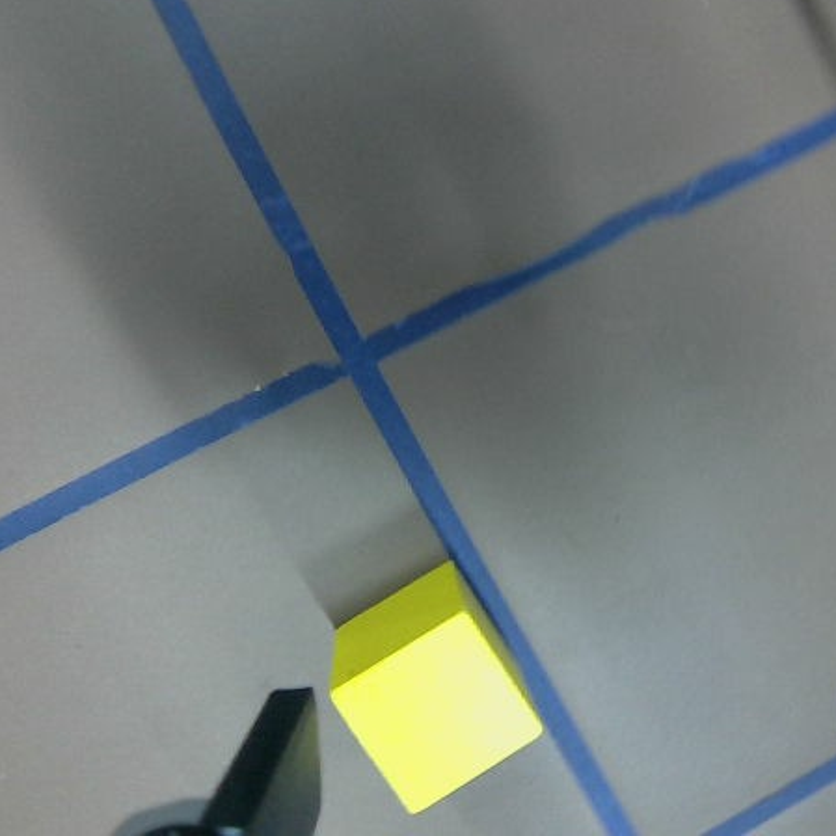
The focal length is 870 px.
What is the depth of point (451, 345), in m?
0.305
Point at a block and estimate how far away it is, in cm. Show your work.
Pixel: (425, 687)
Opposite edges: (376, 606), (482, 772)
Size in the image = √((482 − 376)² + (772 − 606)²) = 197 px
True size ≈ 6.6 cm
Depth = focal length × true size ÷ size in the image = 870 × 6.6 ÷ 197 = 29.1 cm
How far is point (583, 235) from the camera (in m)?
0.307
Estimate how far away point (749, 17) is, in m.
0.302
